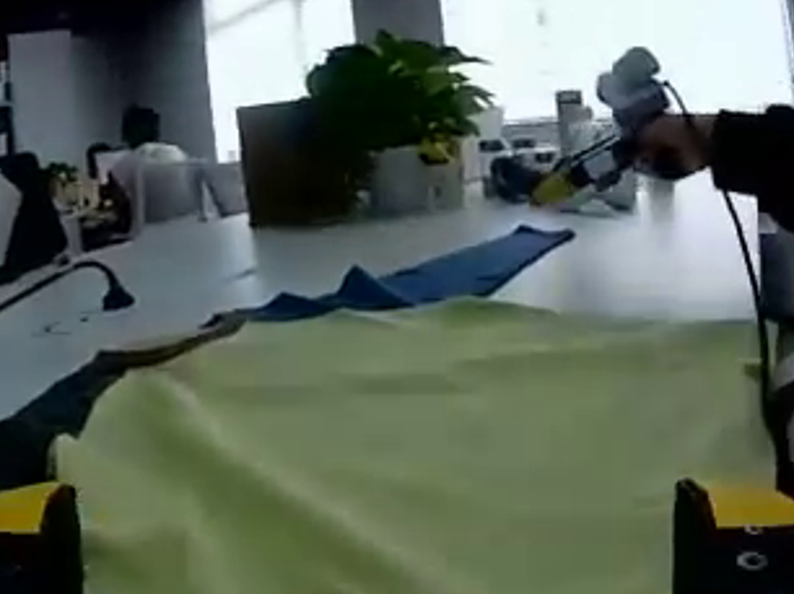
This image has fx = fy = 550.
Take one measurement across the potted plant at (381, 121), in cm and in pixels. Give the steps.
Actual size ≈ 31.3 cm
Endpoints: (312, 106), (461, 139)
Apparent size = √((461 − 312)² + (139 − 106)²) = 153 px
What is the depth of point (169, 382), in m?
0.341
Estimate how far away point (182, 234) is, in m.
1.137
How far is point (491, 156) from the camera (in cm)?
114.1
